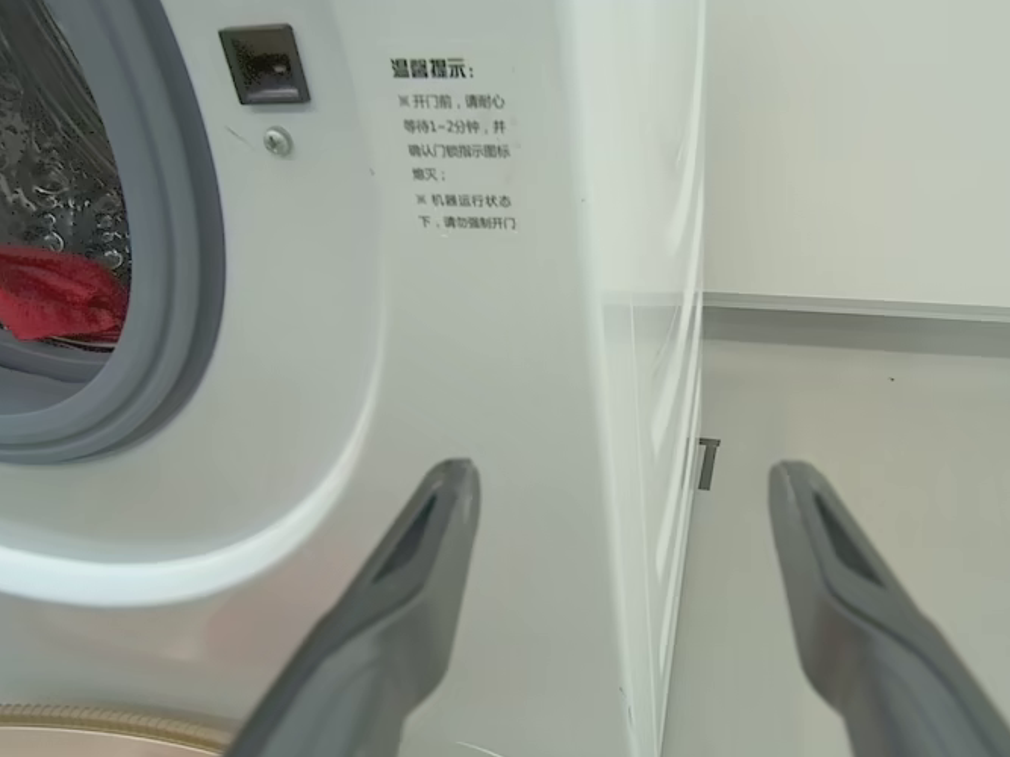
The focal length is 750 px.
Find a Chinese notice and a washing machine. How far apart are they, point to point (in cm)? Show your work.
Chinese notice: pixel (455, 137), depth ≈ 18.5 cm
Washing machine: pixel (308, 91), depth ≈ 20.2 cm
Gap across the image ≈ 4.7 cm
Depth gap = 20.2 - 18.5 = 1.7 cm
Distance = sqrt(gap across the image^2 + depth gap^2) = sqrt(4.7^2 + 1.7^2) = 5.0 cm
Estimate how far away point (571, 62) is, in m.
0.17
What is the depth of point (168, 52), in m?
0.20
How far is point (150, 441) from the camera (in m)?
0.30
